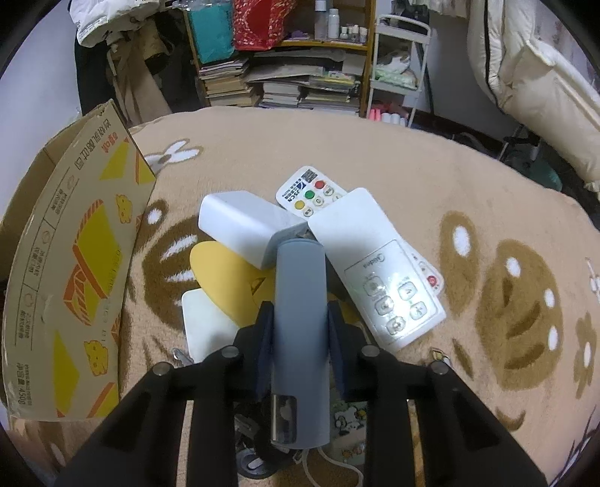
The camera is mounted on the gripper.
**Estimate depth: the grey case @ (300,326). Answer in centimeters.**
Roughly 10.0 cm.

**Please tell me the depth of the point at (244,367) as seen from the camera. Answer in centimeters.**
7.1 cm or so.

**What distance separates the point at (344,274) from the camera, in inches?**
That's 5.6 in.

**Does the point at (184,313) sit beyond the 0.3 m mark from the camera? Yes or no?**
no

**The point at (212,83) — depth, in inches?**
Close to 28.2 in.

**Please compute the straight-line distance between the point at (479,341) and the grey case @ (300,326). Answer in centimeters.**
Estimated: 14.6 cm.

